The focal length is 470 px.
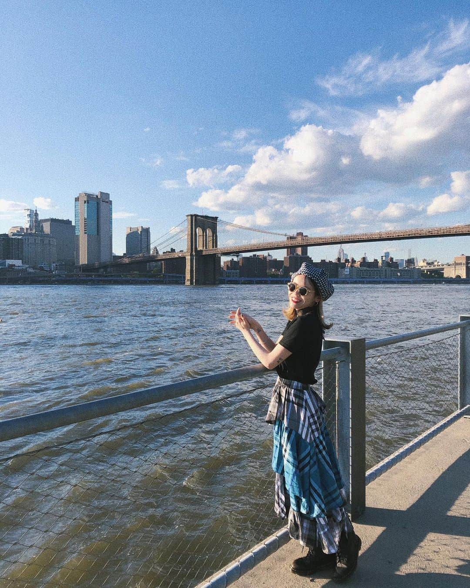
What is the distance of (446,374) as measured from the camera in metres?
8.10

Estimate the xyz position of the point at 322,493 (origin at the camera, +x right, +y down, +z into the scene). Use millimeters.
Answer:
(333, 761, 1799)

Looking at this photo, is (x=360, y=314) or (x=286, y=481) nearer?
(x=286, y=481)

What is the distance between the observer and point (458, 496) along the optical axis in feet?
8.23

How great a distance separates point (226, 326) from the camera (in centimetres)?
1797

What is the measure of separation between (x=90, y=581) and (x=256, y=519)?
1.17 meters

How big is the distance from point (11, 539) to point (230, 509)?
1556 mm

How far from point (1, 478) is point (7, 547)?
116 cm

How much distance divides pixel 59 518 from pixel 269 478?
5.54 ft

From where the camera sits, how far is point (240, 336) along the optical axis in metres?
14.8

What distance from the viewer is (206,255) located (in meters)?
68.3

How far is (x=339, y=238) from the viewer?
174ft

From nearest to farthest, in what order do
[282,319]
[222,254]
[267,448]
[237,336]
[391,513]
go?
[391,513], [267,448], [237,336], [282,319], [222,254]

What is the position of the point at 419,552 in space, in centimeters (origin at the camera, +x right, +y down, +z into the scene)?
(79, 110, 201)

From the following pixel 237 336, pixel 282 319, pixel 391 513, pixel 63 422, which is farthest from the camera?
pixel 282 319

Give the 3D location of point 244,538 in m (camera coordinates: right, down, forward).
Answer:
(0.06, 1.61, 3.11)

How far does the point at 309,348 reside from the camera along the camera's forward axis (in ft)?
5.86

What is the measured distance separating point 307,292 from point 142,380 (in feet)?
22.4

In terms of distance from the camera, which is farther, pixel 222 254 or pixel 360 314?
pixel 222 254

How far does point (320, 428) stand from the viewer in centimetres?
184

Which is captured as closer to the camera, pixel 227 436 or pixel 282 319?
pixel 227 436

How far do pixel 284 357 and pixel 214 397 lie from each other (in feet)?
17.0

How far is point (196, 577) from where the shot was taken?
8.80ft
